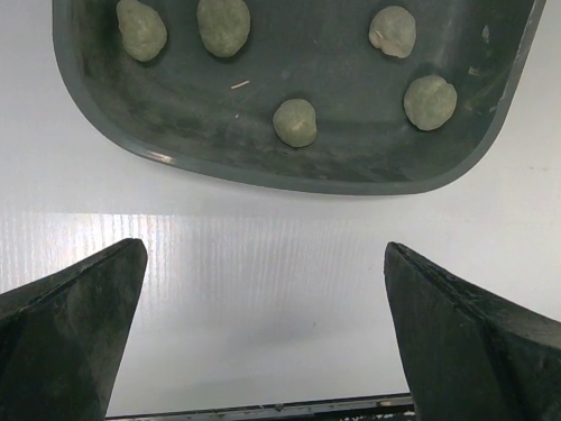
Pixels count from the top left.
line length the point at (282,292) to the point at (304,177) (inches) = 4.9
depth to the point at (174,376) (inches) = 13.7
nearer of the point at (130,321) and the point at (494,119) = point at (130,321)
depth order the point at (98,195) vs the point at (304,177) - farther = point at (98,195)
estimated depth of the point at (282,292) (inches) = 13.5
